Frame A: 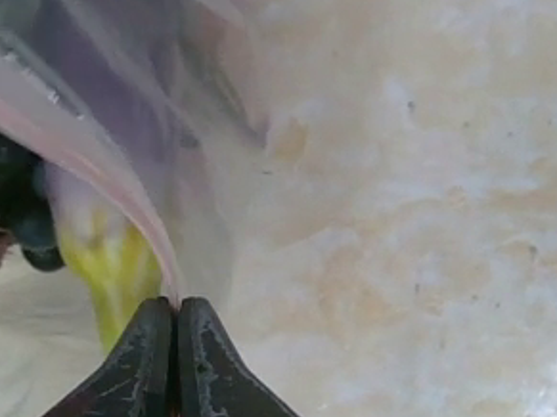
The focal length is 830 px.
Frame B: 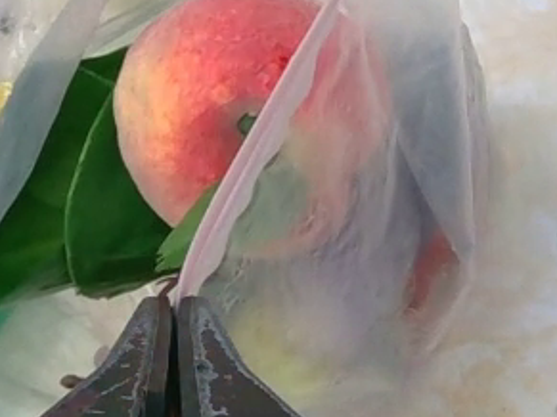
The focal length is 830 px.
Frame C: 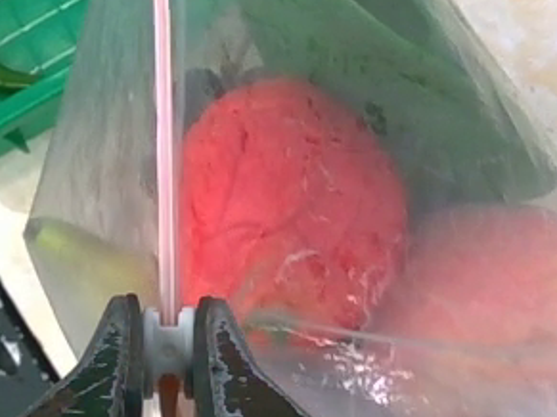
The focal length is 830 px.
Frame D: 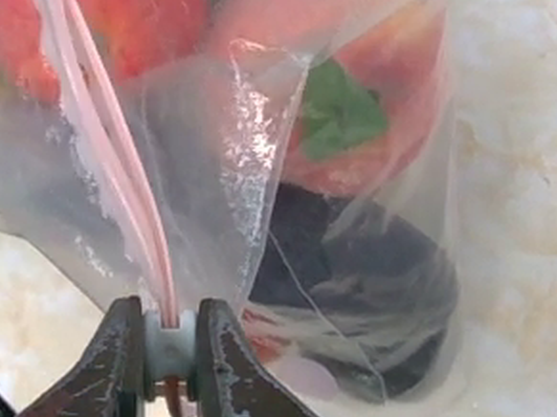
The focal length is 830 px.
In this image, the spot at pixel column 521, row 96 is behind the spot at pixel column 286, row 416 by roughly 31.7 centimeters.
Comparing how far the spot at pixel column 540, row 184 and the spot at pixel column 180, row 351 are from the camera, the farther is the spot at pixel column 540, row 184.
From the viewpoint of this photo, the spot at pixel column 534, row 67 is 41.1 centimeters away.
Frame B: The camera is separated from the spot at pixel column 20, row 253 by 20.4 centimeters.
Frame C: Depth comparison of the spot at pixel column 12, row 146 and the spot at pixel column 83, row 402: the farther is the spot at pixel column 12, row 146.
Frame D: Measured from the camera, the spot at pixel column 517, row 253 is 39.5 centimeters away.
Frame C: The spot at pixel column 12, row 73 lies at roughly 44.9 centimeters from the camera.
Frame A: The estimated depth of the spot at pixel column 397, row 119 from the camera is 38.9 centimeters.
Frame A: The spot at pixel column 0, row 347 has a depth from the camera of 39.9 centimeters.
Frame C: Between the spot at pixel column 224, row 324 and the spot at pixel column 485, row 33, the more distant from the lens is the spot at pixel column 485, row 33.
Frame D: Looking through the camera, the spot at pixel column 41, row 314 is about 41.3 centimeters away.
